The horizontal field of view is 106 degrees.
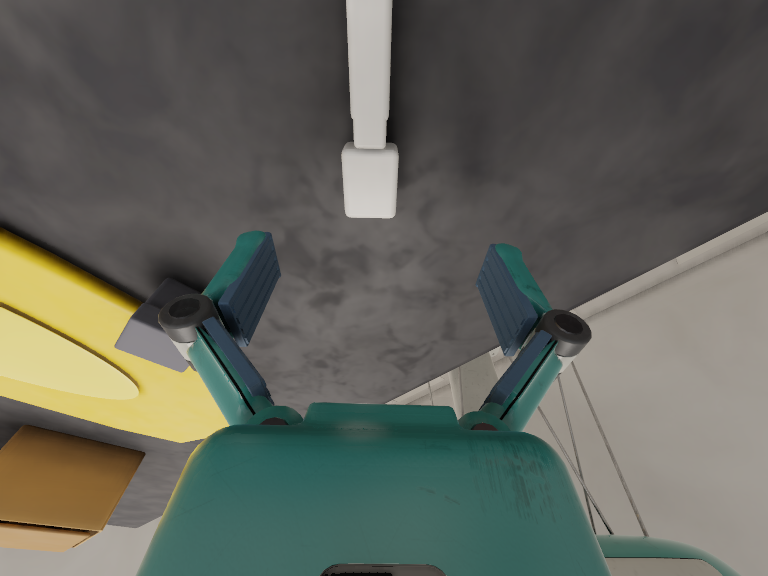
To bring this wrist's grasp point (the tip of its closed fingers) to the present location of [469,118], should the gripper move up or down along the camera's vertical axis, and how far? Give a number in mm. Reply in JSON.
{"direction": "up", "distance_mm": 69}

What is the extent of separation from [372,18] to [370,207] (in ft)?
0.226

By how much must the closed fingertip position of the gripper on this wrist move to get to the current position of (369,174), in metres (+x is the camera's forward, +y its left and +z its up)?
(-0.002, 0.005, 0.039)

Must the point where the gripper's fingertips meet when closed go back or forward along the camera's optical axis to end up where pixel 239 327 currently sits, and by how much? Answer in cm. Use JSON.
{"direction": "back", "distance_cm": 3.4}

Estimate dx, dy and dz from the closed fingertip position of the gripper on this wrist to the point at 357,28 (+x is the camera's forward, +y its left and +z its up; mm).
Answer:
(-33, 8, 78)

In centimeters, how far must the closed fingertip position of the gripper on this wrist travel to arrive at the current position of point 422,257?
6.6

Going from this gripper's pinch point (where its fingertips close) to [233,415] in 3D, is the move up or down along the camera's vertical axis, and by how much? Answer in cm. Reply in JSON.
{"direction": "down", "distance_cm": 4.7}

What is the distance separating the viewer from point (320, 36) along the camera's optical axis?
0.396ft

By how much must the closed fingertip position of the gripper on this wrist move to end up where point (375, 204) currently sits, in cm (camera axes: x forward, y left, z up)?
(0.7, 0.3, 2.7)

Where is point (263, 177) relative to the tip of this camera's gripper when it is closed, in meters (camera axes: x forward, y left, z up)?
(0.024, 0.065, 0.047)

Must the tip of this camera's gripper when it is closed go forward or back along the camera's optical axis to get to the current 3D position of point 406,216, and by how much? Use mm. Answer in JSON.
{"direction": "forward", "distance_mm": 39}

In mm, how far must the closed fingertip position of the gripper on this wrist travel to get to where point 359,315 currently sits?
105

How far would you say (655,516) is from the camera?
880 millimetres

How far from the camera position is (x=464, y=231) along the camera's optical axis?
182mm

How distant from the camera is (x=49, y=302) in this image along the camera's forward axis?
0.203 meters

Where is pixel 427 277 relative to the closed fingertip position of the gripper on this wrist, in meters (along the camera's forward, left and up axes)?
(0.071, -0.033, -0.006)

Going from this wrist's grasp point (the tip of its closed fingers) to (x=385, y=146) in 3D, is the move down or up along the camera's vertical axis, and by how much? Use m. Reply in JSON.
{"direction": "up", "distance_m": 0.051}

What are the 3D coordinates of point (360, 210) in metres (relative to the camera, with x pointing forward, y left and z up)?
(0.144, 0.012, 0.039)

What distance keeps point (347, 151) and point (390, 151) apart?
19 millimetres
